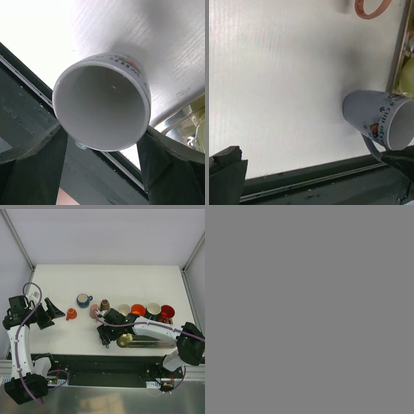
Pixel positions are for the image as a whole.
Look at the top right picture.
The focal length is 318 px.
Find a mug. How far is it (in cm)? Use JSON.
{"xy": [380, 119], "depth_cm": 37.6}
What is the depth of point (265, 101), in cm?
34.2
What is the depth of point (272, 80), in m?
0.339
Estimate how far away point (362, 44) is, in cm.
41.8
